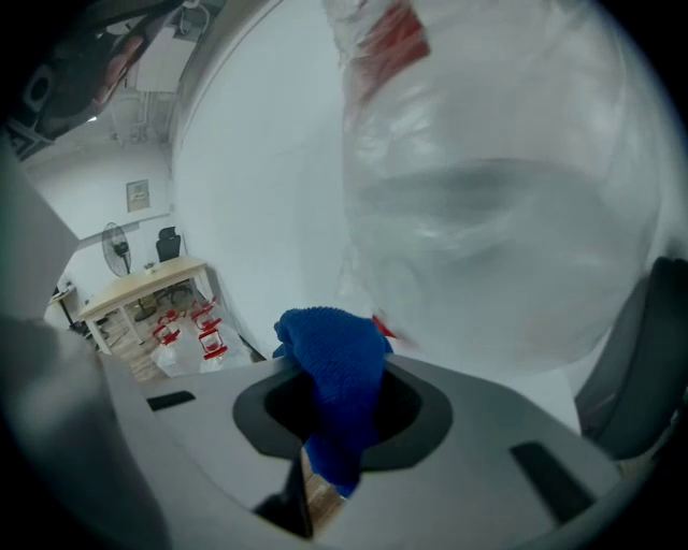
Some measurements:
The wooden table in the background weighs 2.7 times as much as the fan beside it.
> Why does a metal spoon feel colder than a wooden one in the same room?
Metal conducts heat away from your hand faster than wood does.
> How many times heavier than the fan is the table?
The table is 2.7 times as heavy as the fan.
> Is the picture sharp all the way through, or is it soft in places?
Soft and hazy in places
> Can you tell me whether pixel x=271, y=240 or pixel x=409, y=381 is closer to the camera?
Pixel x=409, y=381 is the nearer one.
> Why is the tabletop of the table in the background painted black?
It isn't black; it's light wood-coloured.
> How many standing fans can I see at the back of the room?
There is one standing fan.
